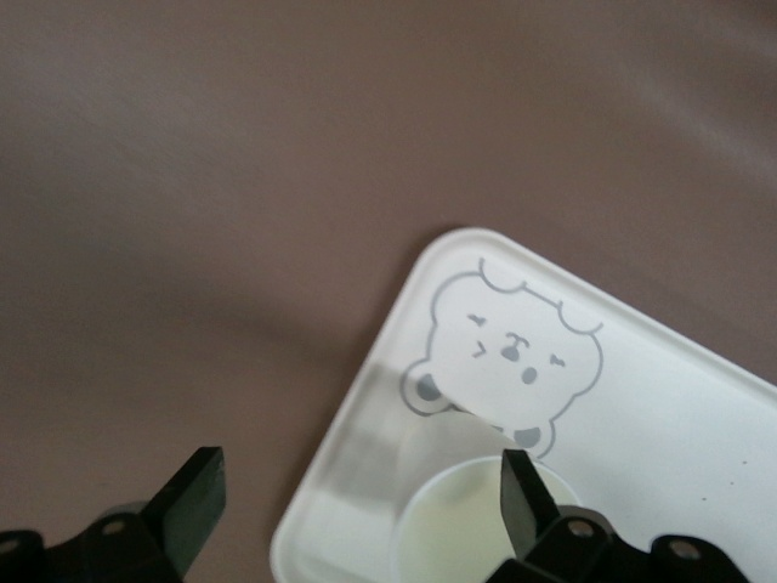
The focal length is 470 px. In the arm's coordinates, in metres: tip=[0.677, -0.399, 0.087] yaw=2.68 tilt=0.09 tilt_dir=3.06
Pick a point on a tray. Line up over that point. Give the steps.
Tray: at (657, 430)
Going straight down, the gripper lands at: (359, 405)
Offset right in the image ≈ 0.168 m
Offset up in the image ≈ -0.021 m
Image right, in the arm's axes = (cos(yaw), sin(yaw)) = (cos(2.68), sin(2.68)) = (-0.895, 0.445)
Image up, in the arm's axes = (-sin(yaw), cos(yaw)) = (-0.445, -0.895)
Move = offset right * image right + offset up * image up = 0.168 * (-0.895, 0.445) + (-0.021) * (-0.445, -0.895) = (-0.141, 0.094) m
Goal = tip + move = (0.677, -0.399) + (-0.141, 0.094) = (0.536, -0.305) m
Length of the move = sqrt((-0.141)^2 + 0.094^2) = 0.169 m
Lined up already (within 0.02 m)? 0.169 >= 0.02, so no
